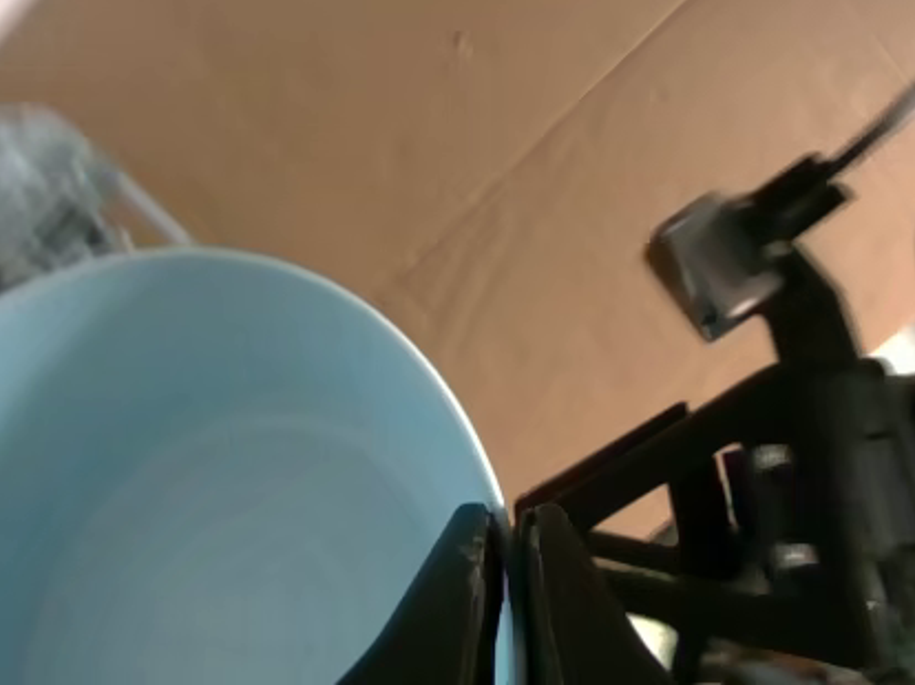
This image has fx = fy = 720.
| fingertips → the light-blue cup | 0.09 metres |
